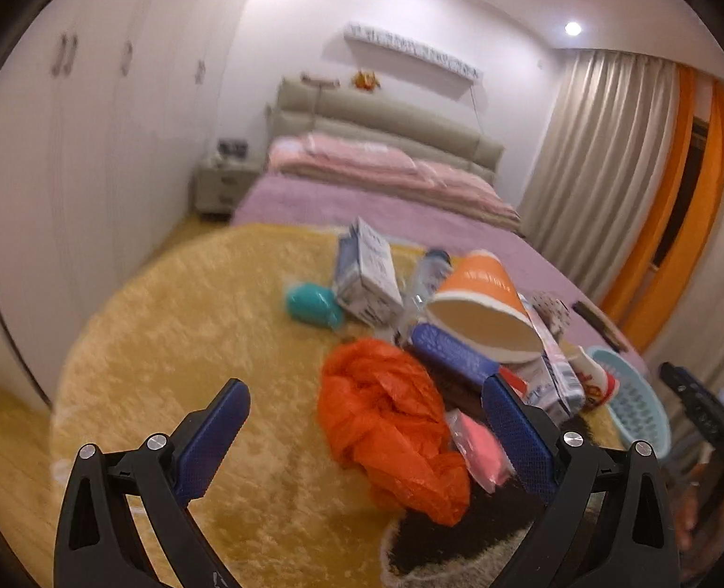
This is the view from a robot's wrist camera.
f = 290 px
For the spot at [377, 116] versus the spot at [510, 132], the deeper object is the spot at [510, 132].
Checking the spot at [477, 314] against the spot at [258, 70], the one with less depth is the spot at [477, 314].
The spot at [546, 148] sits 7 feet from the camera.
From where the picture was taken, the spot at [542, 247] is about 7 feet away.
